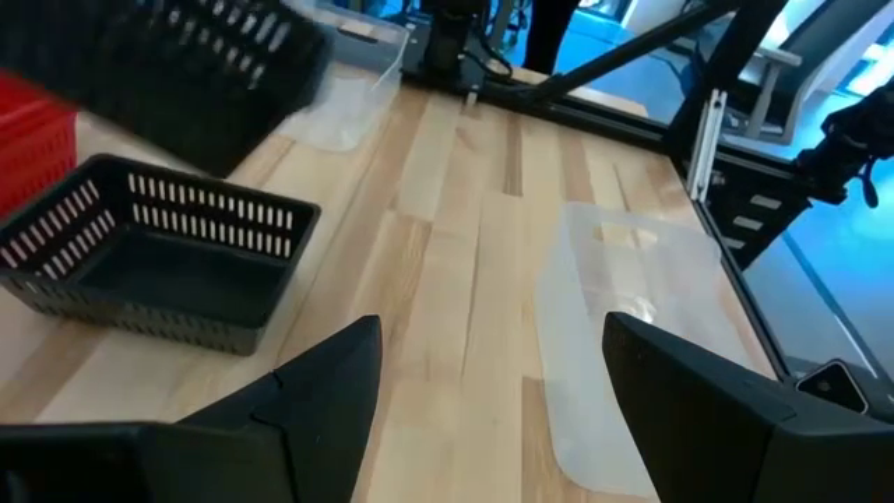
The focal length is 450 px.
how far ahead of the gripper tips is the red basket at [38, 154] along its axis
Roughly is fine. Tell me briefly. Answer: 225 mm.
Should the end effector go left or right so it's aligned with the red basket? Tell me briefly. Answer: Easy: left.
Vertical offset of the red basket w.r.t. gripper axis, tool frame. Roughly is fine. Tell me briefly. Answer: Should be 15 mm up.
